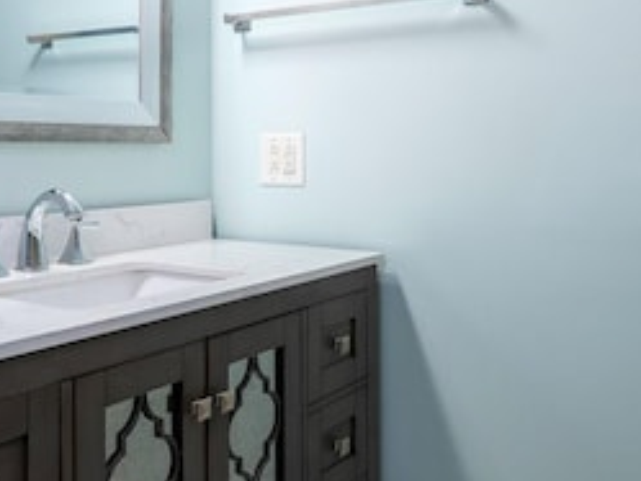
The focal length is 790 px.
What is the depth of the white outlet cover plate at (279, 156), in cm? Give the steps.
Opposite edges: (282, 131), (282, 187)
True size ≈ 12.7 cm
Size in the image = 187 - 131 = 56 px
Distance = focal length * true size / size in the image = 790 * 12.7 / 56 = 179.2 cm
